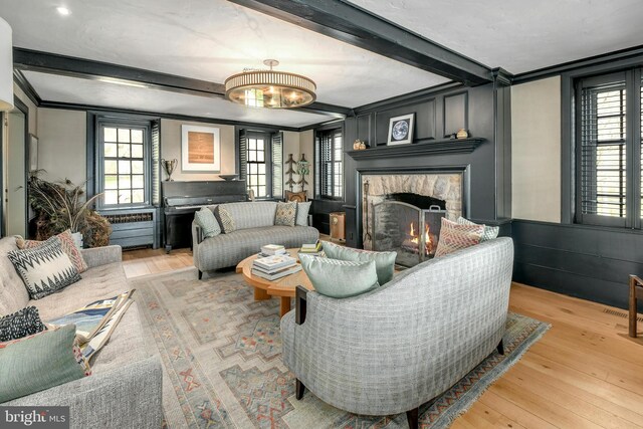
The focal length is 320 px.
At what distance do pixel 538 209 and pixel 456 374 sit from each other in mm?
2707

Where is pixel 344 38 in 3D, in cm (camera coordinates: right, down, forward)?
(17, -130, 240)

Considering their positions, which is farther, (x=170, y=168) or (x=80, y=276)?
(x=170, y=168)

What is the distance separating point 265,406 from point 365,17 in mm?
2566

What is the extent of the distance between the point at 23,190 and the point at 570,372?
5780mm

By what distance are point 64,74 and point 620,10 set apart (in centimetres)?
475

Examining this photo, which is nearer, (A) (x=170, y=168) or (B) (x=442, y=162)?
(B) (x=442, y=162)

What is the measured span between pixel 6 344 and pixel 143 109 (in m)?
5.44

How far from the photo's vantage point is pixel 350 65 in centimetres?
339

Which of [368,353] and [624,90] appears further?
[624,90]

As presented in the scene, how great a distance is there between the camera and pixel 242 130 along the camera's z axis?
6867mm

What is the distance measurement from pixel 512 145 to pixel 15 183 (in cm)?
586

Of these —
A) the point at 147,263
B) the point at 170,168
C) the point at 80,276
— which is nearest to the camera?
the point at 80,276

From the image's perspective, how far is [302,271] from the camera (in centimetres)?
287

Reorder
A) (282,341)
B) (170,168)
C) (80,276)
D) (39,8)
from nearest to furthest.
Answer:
(282,341), (39,8), (80,276), (170,168)

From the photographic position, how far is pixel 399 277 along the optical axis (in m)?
1.52

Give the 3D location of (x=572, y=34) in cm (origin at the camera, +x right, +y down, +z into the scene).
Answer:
(206, -148, 267)

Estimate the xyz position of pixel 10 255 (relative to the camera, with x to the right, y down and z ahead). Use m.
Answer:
(-2.15, 0.28, 2.24)

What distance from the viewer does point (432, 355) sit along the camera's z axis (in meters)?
1.62

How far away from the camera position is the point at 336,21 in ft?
7.06

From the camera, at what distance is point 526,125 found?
369 cm

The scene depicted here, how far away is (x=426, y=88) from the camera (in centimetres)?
423

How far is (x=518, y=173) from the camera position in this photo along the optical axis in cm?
379
